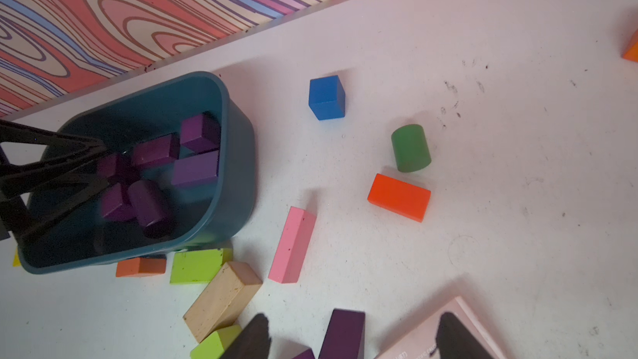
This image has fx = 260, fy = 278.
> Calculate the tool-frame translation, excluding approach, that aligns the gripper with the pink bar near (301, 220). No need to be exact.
Left: 47 millimetres, then down: 44 millimetres.
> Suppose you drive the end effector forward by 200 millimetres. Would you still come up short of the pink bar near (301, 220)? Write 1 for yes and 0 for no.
0
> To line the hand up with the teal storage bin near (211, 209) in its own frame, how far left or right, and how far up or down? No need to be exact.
Left: 116 millimetres, then down: 26 millimetres.
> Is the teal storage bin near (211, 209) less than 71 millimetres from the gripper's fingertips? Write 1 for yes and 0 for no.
0
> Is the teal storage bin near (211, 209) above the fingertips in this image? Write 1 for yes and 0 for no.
1.
